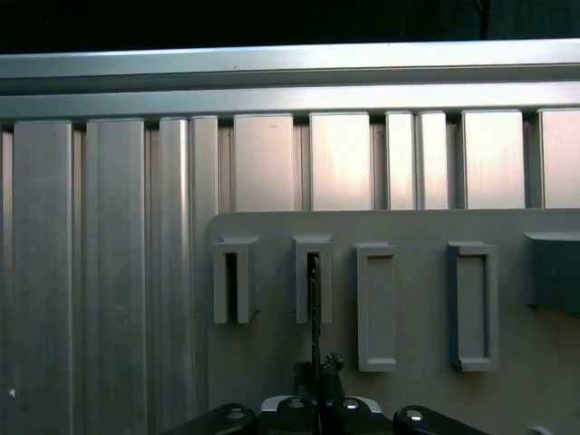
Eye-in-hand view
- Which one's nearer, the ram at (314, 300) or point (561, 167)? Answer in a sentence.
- From the camera's viewpoint, the closer of the ram at (314, 300) and point (561, 167) is the ram at (314, 300).
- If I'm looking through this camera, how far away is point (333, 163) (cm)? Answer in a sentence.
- From where the picture was taken, point (333, 163) is about 18.7 centimeters away.
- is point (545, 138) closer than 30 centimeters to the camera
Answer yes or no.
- yes
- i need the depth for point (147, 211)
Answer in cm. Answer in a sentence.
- The z-distance from the camera to point (147, 211) is 18.9 centimeters.
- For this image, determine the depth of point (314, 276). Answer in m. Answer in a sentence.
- The z-distance from the camera to point (314, 276) is 0.159 meters.
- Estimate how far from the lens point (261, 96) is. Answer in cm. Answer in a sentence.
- The z-distance from the camera to point (261, 96) is 18.8 centimeters.
